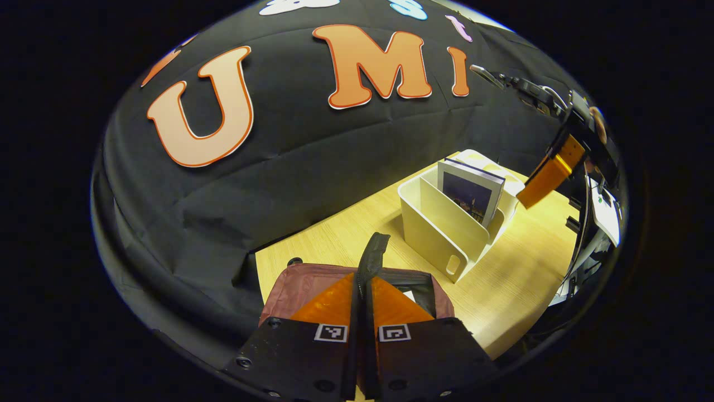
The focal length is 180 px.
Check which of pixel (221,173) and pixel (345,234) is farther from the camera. pixel (345,234)
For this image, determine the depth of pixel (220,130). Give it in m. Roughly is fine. 0.27
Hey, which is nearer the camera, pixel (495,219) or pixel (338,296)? pixel (338,296)
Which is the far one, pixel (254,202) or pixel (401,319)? pixel (254,202)
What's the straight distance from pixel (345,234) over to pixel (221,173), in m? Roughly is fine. 0.43
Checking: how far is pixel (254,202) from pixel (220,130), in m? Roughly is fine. 0.25
